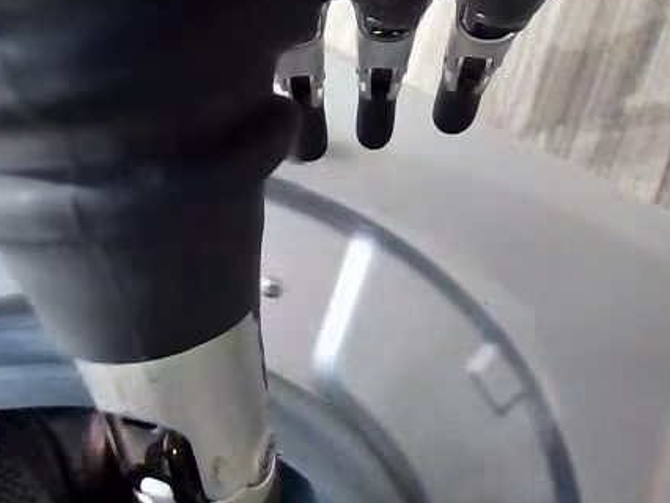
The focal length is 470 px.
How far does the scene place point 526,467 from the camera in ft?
0.784

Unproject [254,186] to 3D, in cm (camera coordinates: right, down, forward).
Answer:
(-1.1, -0.9, 6.2)

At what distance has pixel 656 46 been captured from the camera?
0.532 metres

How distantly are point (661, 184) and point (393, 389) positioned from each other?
430 mm

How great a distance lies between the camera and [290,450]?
0.647 ft

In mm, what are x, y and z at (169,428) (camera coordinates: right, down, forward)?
(-24, 25, 68)

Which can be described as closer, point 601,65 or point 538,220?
point 538,220

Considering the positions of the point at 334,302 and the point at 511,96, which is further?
the point at 511,96

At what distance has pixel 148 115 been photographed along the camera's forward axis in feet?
0.161

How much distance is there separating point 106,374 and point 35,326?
0.385 feet

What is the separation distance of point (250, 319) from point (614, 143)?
595 millimetres

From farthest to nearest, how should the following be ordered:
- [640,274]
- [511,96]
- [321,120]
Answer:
[511,96] > [640,274] > [321,120]

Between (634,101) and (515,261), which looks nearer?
(515,261)

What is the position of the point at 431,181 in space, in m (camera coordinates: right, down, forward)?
(0.041, -0.030, 0.203)

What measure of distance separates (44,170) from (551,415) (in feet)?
0.828

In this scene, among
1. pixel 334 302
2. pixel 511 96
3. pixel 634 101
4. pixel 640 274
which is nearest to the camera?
pixel 334 302

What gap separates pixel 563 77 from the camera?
642 millimetres

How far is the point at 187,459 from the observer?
0.232 ft

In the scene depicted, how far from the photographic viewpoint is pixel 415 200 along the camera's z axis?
201 millimetres

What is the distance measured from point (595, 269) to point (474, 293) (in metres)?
0.073

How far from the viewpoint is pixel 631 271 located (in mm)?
253

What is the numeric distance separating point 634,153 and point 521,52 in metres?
0.286

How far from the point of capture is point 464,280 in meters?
0.214
